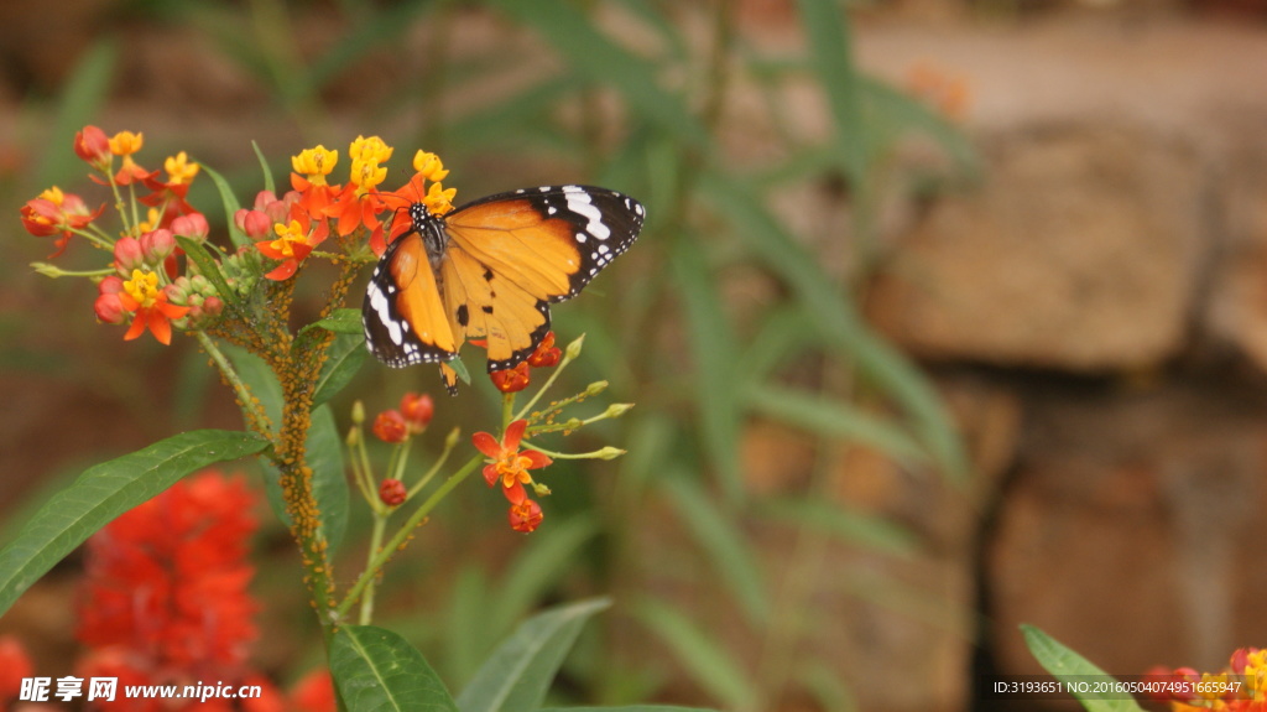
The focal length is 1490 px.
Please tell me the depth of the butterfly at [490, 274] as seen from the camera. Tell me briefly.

Approximately 36.5 cm.

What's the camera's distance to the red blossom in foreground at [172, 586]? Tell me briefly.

Roughly 45.1 cm from the viewpoint.

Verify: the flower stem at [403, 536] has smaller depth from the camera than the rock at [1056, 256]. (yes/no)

yes

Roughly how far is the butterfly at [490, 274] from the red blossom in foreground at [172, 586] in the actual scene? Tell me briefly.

About 16.2 cm, straight-line.

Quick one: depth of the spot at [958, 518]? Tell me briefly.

96.8 cm from the camera.

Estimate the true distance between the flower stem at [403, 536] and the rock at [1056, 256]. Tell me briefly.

Close to 68.0 cm.

